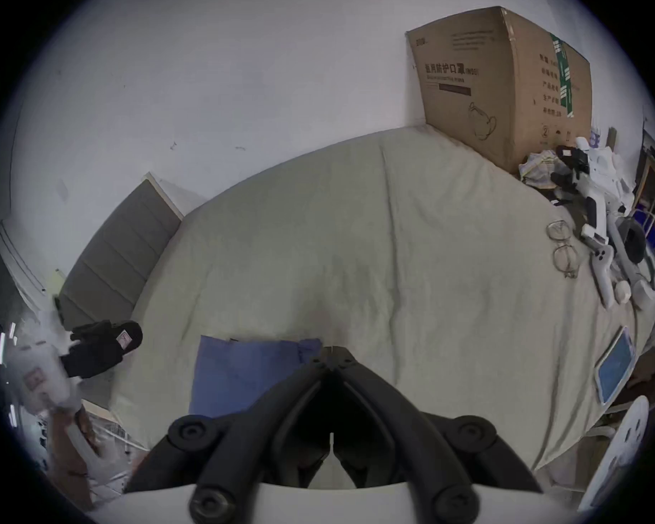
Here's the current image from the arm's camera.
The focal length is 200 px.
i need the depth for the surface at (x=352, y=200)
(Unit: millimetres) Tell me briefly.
That's 489 millimeters.
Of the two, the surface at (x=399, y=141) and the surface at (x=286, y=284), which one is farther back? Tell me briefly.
The surface at (x=399, y=141) is further away.
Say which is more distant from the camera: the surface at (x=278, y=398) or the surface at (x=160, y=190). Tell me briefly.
Looks like the surface at (x=160, y=190).
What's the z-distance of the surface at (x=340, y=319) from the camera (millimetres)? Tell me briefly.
Roughly 300 millimeters from the viewpoint.
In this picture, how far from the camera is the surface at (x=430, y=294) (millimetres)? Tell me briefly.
The surface at (x=430, y=294) sits about 273 millimeters away.
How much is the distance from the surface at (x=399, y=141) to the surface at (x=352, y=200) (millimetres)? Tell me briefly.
Just about 439 millimeters.
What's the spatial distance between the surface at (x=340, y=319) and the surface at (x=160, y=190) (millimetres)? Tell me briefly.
Somewhere around 1314 millimeters.
